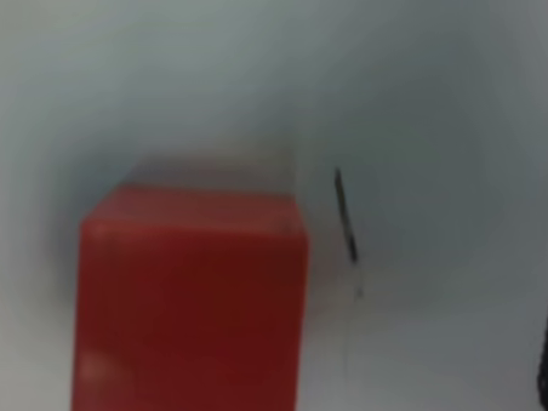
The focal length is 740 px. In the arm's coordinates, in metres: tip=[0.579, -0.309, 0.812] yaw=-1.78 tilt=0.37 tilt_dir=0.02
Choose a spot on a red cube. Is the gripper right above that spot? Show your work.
Red cube: pixel (189, 307)
Going straight down, the gripper lands at: (234, 320)
Error right in the picture ~ -0.008 m
Error up in the picture ~ 0.002 m
Picture right, in the arm's axes = (cos(yaw), sin(yaw)) = (cos(-1.78), sin(-1.78)) = (-0.208, -0.978)
Picture up, in the arm's axes = (-sin(yaw), cos(yaw)) = (0.978, -0.208)
Move = error right * picture right + error up * picture up = -0.008 * (-0.208, -0.978) + 0.002 * (0.978, -0.208) = (0.004, 0.007) m
Goal = tip + move = (0.579, -0.309) + (0.004, 0.007) = (0.583, -0.302) m
Distance to move = sqrt(0.004**2 + 0.007**2) = 0.008 m
Lined up (within 0.02 m)? 0.008 < 0.02, so yes
